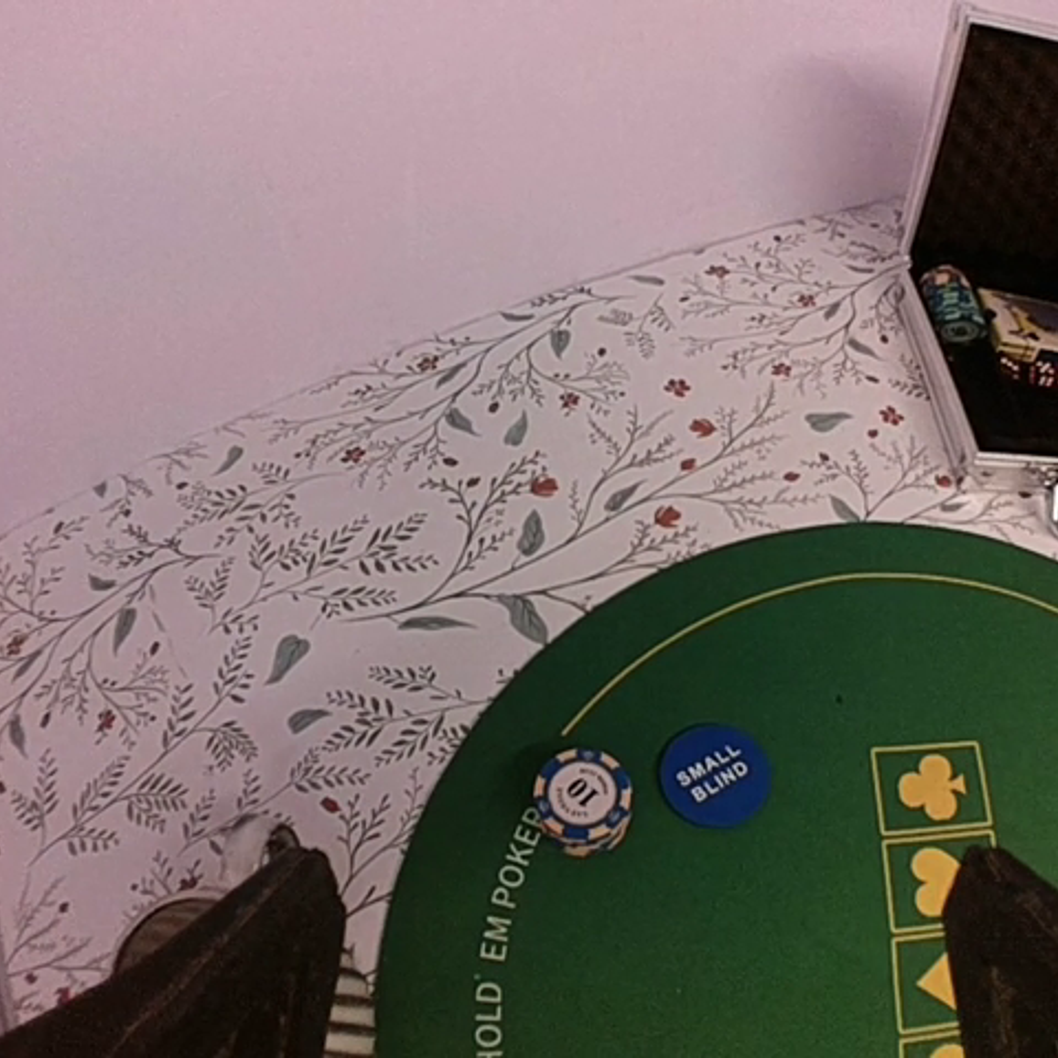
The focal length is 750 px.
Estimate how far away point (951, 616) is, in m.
0.374
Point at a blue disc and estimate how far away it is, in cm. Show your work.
Pixel: (715, 770)
Opposite edges: (660, 776), (770, 776)
Apparent size = 770 - 660 = 110 px
Actual size ~ 4.9 cm
Depth = focal length * actual size / apparent size = 750 * 4.9 / 110 = 33.4 cm
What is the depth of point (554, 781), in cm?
29.8
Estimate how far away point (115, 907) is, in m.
0.268
